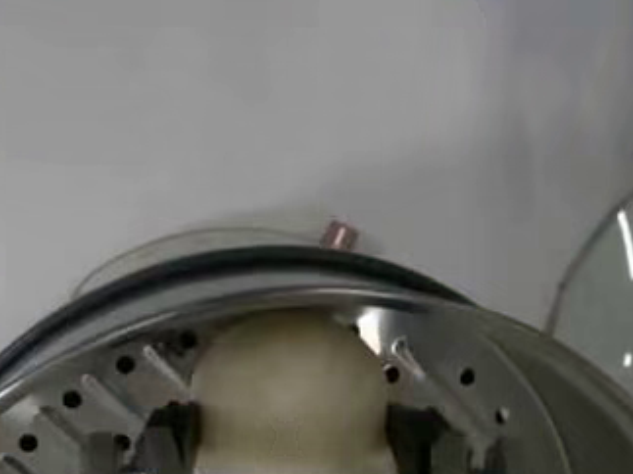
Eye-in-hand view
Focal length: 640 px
Q: Of the two, the point at (32,343) and the point at (316,237), which is closest to the camera?
A: point at (32,343)
Q: Of the two, the point at (567,214) and the point at (122,269), which is closest to the camera?
A: point at (122,269)
Q: How far is the point at (316,237) from the point at (420,169)? Give it in centimeters.
A: 7.8
Q: Tell me the distance between the point at (122,269) and the point at (630,326). Give it in centimeters.
A: 33.9
Q: Tell me the distance from the viewpoint to the point at (420,169). Give it in centimeters.
A: 40.6
